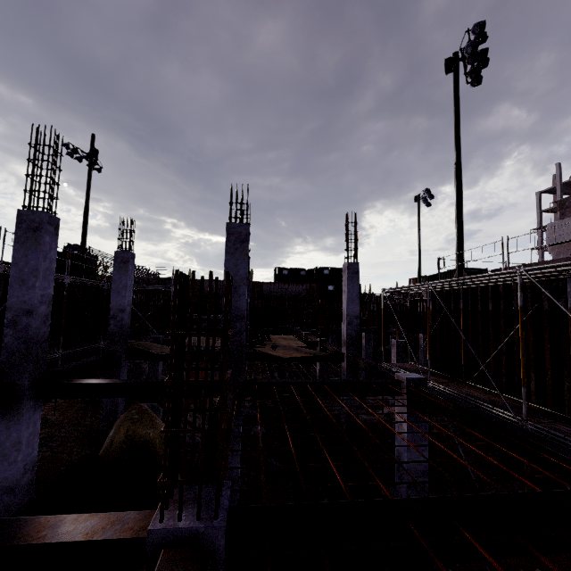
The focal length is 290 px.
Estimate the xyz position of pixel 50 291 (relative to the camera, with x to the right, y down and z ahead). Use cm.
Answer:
(-605, 15, 734)

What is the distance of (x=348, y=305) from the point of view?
12891mm

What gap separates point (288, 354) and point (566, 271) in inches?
363

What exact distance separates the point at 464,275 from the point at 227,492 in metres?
13.7

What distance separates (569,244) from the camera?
11.1 metres

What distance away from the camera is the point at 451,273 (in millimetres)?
25984

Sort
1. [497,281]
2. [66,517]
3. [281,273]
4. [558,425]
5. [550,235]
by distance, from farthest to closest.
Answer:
[281,273]
[550,235]
[497,281]
[558,425]
[66,517]

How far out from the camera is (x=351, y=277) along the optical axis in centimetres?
1302

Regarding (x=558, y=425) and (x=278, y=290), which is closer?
(x=558, y=425)

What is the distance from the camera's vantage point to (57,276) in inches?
574

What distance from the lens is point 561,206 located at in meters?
11.8

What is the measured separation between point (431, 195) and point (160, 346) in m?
30.6

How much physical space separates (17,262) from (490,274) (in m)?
12.7

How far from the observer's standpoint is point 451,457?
9758mm

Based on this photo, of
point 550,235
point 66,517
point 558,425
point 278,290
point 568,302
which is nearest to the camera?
point 66,517

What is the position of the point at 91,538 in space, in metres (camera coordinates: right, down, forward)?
(-1.58, 2.06, 2.33)

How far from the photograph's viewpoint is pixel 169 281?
3825 cm

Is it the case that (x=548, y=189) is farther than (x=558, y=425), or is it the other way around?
(x=548, y=189)

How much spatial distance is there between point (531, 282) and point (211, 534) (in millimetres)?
10896

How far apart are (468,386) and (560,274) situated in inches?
198

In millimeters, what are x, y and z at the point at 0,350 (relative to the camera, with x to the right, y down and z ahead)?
(-12792, 2903, 12812)

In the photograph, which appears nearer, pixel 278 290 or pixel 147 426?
pixel 147 426

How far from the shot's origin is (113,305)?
11.7m
